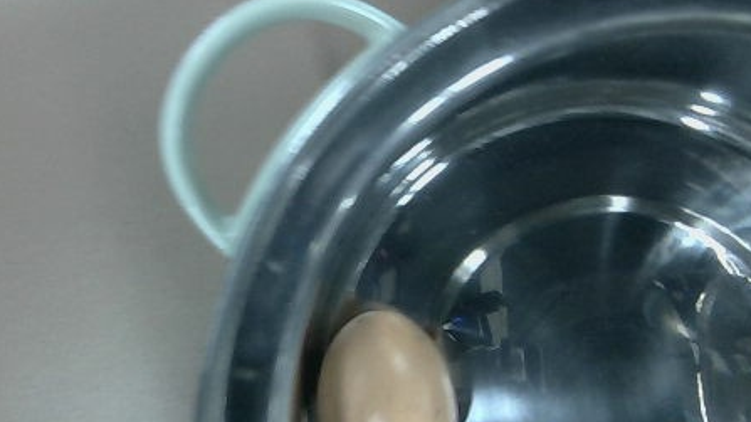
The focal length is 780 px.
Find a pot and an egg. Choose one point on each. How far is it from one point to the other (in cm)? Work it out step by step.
Pot: at (603, 172), depth ~ 26.8 cm
Egg: at (383, 399), depth ~ 23.0 cm
Offset across the image ~ 10.3 cm
Depth offset = 26.8 - 23.0 = 3.8 cm
Total distance = sqrt(offset across the image**2 + depth offset**2) = sqrt(10.3**2 + 3.8**2) = 11.0 cm
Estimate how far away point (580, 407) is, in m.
0.273
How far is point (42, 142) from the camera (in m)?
0.329
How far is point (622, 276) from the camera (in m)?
0.275
